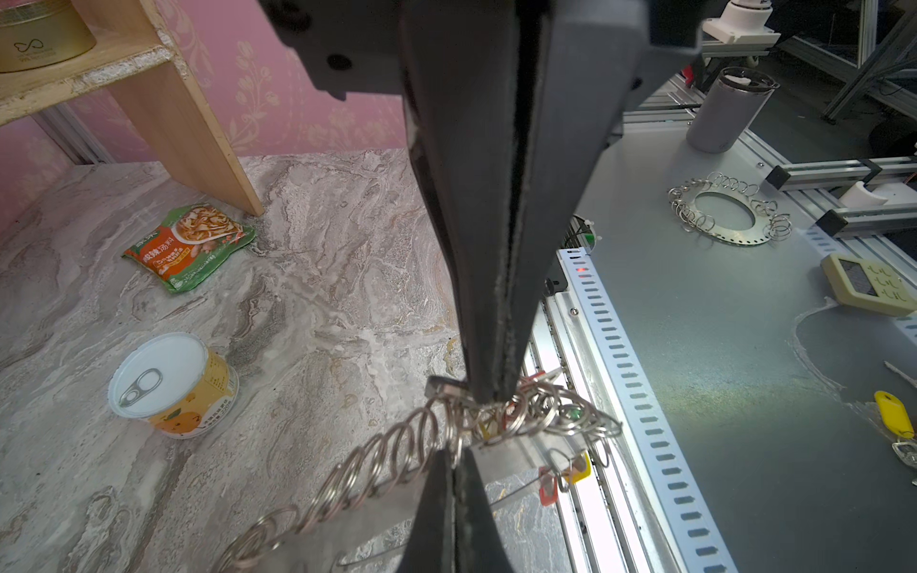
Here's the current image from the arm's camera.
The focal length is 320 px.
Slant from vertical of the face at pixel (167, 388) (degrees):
89
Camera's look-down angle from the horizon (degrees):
52
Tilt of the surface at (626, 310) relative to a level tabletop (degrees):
0
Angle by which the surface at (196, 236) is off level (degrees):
5
